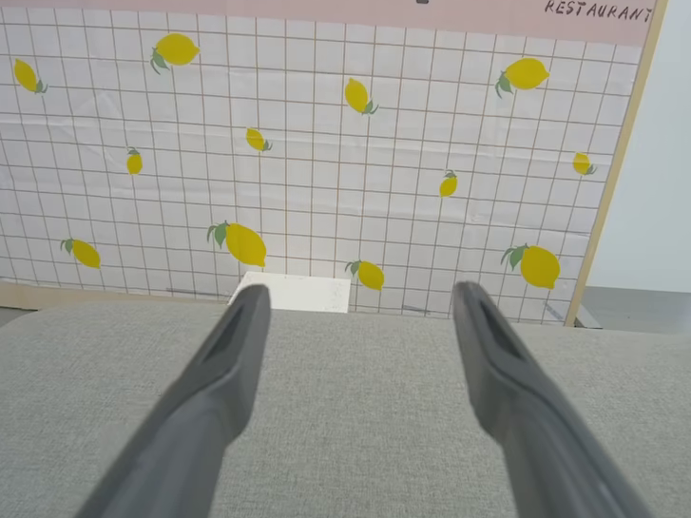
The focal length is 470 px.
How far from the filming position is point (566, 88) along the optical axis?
80.0cm

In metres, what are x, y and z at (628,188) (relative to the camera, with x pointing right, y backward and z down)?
(0.640, -1.039, -0.160)

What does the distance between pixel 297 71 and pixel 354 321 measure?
54.5cm

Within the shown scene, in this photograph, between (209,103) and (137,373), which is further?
(209,103)

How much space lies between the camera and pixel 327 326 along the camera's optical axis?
41.9 cm

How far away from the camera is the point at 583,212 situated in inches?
34.98

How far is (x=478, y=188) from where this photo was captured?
34.61 inches

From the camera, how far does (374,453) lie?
277 mm

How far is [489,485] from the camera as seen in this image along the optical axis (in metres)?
0.258

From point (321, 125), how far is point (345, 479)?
0.692m

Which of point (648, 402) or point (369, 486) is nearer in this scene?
point (369, 486)

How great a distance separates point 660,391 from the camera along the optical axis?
1.129ft

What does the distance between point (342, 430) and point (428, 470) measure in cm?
5.8

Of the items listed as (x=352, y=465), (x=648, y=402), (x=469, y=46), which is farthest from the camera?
(x=469, y=46)

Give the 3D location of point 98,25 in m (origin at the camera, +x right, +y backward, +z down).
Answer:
(-0.424, -0.783, -0.403)

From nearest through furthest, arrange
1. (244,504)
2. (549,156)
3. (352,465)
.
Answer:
(244,504)
(352,465)
(549,156)

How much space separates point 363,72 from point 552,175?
0.396 m

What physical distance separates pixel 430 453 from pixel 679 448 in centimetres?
16.3

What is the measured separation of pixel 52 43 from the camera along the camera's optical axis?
2.623 ft

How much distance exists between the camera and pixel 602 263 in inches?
44.22

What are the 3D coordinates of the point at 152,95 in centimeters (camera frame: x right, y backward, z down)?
(-34.9, -83.2, -29.7)

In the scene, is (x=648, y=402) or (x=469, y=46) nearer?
(x=648, y=402)

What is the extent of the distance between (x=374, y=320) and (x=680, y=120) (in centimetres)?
94.2
